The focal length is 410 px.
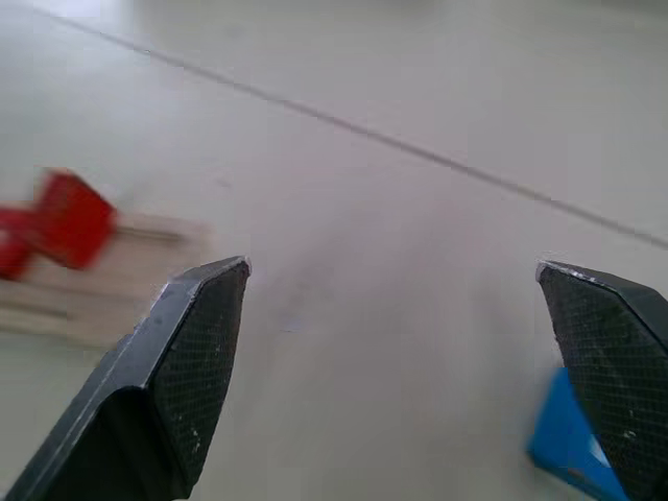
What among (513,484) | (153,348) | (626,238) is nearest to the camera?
(153,348)

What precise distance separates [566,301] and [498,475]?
0.167ft

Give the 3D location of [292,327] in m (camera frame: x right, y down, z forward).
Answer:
(-0.012, 0.025, 0.133)

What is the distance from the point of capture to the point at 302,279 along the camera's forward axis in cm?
14.7

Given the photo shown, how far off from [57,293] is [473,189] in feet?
0.564

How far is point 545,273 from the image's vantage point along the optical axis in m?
0.100

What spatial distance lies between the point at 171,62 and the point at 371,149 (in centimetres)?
15.2

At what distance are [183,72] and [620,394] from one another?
0.867ft

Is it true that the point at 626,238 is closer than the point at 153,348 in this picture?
No

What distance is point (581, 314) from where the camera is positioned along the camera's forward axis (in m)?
0.083

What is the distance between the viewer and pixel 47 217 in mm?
150

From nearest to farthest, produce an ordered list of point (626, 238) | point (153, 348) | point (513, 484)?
point (153, 348), point (513, 484), point (626, 238)

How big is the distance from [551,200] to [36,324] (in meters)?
0.204

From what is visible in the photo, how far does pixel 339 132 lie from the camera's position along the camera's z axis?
0.206m

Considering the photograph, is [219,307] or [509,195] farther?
[509,195]

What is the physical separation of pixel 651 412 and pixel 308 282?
0.102 meters

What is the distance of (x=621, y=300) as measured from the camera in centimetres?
7.1

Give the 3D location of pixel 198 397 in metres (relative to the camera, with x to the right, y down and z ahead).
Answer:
(-0.022, 0.025, 0.069)

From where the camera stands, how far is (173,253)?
162mm

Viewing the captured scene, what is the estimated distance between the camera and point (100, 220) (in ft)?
0.552

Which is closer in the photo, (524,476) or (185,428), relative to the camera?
(185,428)

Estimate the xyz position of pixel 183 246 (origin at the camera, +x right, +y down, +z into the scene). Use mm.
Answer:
(-58, -1, 164)

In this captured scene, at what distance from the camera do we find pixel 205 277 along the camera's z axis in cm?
7.9
